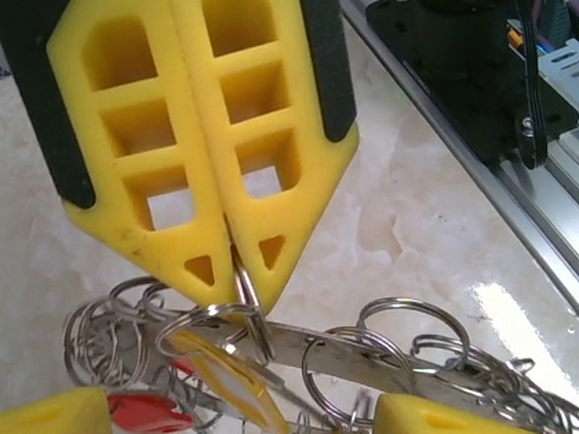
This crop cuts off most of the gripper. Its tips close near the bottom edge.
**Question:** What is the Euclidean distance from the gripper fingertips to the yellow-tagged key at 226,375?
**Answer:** 1.5 centimeters

